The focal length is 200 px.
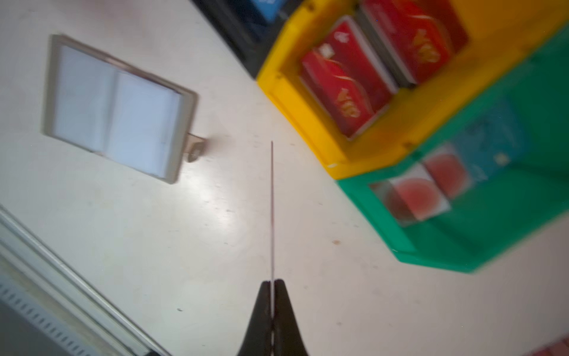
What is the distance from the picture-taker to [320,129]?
181 mm

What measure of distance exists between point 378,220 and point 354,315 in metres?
0.165

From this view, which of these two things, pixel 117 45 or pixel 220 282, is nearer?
pixel 117 45

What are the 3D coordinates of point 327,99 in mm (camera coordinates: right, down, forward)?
(54, -74, 204)

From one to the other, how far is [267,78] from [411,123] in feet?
0.396

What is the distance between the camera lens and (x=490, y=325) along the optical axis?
0.925 feet

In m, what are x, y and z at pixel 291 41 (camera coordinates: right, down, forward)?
(0.011, -0.087, 0.137)

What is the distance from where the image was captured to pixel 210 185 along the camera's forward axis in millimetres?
247

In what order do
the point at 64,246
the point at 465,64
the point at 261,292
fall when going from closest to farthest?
the point at 261,292, the point at 465,64, the point at 64,246

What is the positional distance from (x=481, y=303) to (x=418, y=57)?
12.52 inches

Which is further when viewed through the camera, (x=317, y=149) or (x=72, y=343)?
(x=72, y=343)

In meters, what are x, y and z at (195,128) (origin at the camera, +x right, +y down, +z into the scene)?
(-0.091, -0.053, 0.229)

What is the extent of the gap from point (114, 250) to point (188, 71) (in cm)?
25.0

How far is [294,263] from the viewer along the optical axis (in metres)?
0.271

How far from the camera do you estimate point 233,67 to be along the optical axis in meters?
0.212

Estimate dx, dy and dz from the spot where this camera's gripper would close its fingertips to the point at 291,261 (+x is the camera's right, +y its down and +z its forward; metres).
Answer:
(0.023, 0.056, 0.176)

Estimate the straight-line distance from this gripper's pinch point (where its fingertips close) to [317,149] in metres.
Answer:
0.134

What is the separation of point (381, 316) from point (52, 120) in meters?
0.481

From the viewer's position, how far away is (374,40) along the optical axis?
18.7 cm

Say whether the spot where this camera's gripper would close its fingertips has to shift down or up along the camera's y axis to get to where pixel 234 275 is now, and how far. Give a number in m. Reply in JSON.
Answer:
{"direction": "down", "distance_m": 0.078}

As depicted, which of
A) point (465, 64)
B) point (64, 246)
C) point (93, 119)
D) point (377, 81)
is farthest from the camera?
point (64, 246)

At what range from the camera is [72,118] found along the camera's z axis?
0.739ft

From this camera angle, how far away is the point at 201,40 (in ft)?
0.677

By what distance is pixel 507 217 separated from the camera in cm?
17.4

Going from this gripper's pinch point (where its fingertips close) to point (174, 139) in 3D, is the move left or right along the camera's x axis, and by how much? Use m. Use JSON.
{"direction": "left", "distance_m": 0.112}

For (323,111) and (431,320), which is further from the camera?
(431,320)

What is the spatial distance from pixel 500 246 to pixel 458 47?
165mm
